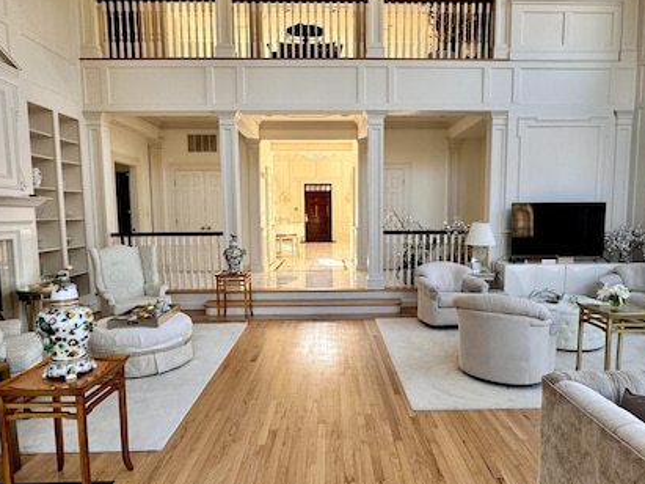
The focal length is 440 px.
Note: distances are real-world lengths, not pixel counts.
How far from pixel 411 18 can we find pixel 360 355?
491 centimetres

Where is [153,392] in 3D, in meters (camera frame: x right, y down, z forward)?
(-1.37, 1.22, 3.59)

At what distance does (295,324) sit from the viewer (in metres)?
5.62

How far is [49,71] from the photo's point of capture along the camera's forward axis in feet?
18.5

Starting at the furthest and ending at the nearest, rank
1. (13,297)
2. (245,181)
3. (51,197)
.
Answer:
(245,181) > (51,197) > (13,297)

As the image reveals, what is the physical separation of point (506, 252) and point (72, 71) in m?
6.57

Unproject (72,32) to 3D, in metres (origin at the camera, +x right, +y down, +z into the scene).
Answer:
(-3.36, -2.83, 6.20)

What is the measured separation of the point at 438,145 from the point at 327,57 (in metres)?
3.43

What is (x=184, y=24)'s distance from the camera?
7050 millimetres

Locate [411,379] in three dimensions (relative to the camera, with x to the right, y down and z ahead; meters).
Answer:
(0.78, 1.18, 3.70)

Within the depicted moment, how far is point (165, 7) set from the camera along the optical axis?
671cm

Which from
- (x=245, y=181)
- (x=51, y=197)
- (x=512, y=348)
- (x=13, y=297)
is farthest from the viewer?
(x=245, y=181)

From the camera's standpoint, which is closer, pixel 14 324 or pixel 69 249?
pixel 14 324

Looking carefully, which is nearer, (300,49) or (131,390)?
(131,390)

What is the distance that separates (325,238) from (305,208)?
1.32 meters

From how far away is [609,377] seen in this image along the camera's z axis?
170 centimetres

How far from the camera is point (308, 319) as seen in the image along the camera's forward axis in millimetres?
5842

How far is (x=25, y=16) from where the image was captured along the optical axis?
206 inches

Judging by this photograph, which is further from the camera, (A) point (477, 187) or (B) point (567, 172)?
(A) point (477, 187)

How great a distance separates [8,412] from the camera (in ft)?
6.75

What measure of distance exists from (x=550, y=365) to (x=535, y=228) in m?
3.16

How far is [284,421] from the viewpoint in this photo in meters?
3.03

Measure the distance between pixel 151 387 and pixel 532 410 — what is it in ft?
9.89
